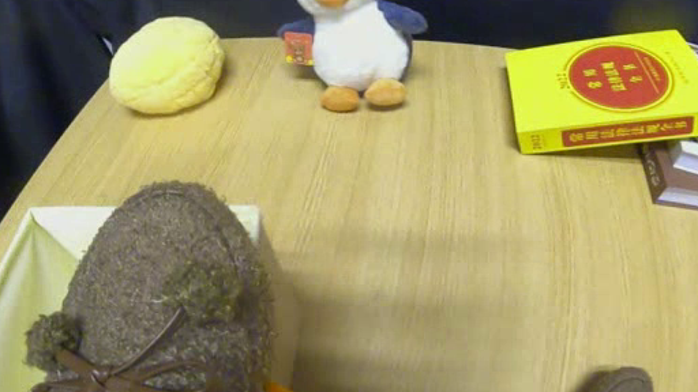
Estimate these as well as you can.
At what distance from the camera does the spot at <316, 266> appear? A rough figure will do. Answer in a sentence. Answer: The estimated depth of the spot at <316, 266> from the camera is 0.42 m.
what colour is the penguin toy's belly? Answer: The penguin's belly is white.
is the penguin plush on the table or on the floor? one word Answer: Table
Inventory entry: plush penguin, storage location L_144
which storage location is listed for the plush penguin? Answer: The plush penguin is listed at location L_144.
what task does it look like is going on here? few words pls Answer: Sorting or moving tabletop items
